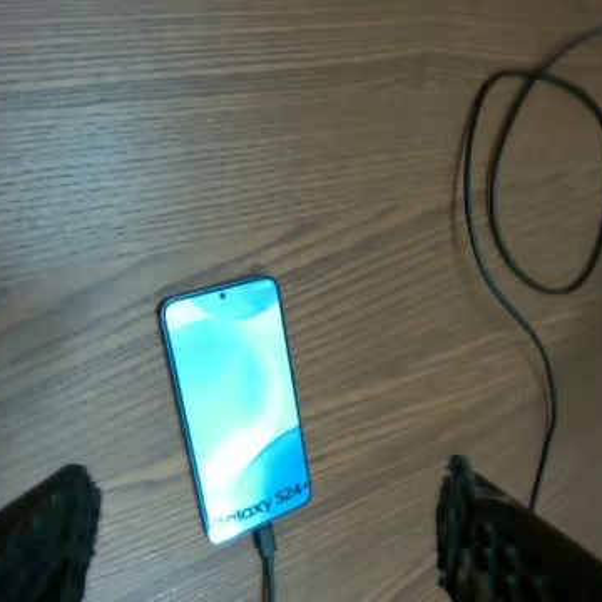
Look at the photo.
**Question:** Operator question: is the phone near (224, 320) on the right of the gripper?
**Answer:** nope

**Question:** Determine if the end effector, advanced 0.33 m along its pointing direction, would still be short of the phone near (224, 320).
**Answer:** nope

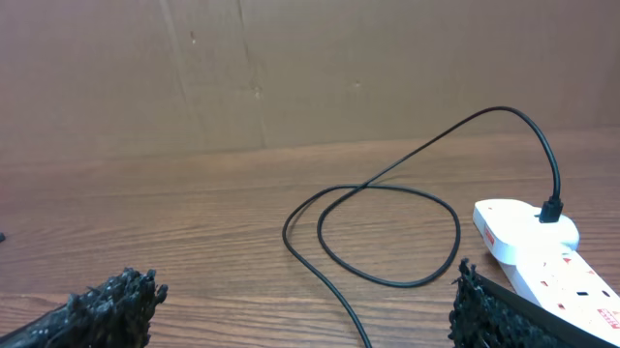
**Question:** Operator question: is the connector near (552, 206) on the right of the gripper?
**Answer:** yep

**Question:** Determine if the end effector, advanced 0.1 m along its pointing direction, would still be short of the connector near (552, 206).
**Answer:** yep

